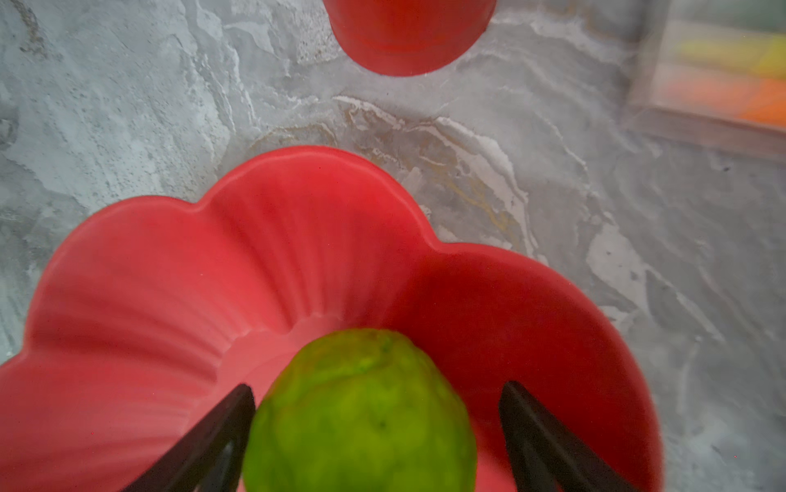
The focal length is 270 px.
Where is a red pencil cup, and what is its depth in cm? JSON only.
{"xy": [399, 36], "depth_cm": 12.2}
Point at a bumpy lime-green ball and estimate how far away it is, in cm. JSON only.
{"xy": [361, 424], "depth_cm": 6.9}
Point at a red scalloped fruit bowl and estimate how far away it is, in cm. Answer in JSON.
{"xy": [184, 296], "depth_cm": 12.5}
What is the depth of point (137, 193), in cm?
16.5
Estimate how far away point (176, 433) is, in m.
0.142
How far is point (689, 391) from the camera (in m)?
0.112
